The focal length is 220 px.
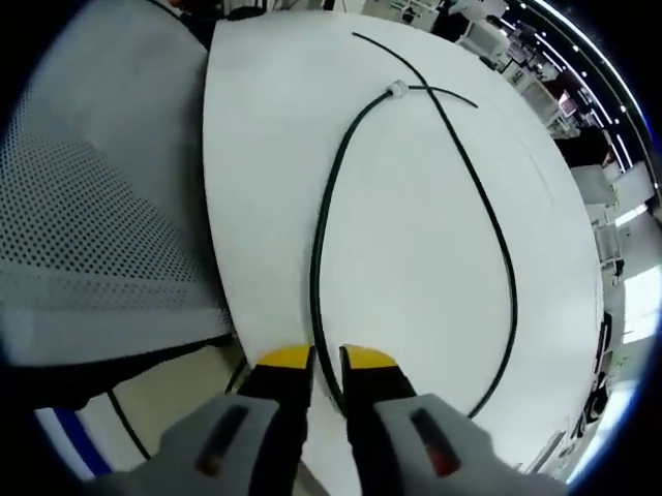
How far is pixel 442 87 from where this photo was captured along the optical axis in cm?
26.1

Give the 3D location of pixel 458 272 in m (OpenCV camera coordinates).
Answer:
(0.110, 0.019, 0.163)

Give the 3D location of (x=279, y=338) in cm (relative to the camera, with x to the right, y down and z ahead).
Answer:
(-3.2, 5.6, 12.8)

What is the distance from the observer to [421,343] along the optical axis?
0.14 meters

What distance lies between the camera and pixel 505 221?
0.20m

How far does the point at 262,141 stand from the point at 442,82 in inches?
13.95

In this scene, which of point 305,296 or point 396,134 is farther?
point 396,134

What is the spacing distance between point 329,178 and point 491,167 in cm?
23.1

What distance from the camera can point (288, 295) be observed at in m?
0.14

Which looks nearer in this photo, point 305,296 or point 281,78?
point 305,296

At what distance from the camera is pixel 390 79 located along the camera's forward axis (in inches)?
9.11

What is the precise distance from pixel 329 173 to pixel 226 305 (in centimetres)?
12.6

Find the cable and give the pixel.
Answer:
(320, 229)

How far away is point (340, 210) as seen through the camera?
15.9 cm

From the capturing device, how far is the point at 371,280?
0.488 ft

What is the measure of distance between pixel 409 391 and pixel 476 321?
0.14 m

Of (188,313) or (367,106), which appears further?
(367,106)

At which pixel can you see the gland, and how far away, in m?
[395,89], 0.210 m

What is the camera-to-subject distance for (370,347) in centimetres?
13.6
